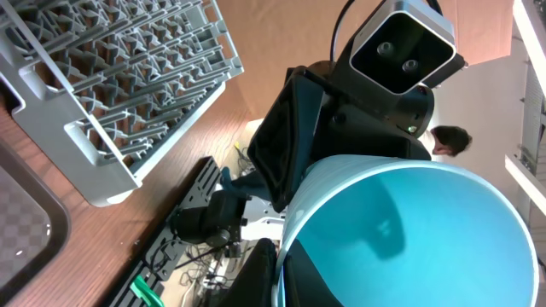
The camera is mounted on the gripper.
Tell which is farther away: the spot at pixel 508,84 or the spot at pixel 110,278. The spot at pixel 508,84
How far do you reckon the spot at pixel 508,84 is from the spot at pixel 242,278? 4242 millimetres
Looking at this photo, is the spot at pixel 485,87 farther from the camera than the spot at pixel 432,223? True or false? True
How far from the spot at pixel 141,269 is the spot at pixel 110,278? 44 millimetres
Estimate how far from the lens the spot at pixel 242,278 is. 65 millimetres
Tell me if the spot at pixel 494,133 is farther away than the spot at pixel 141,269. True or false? True
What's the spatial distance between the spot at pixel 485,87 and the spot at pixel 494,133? 608 millimetres
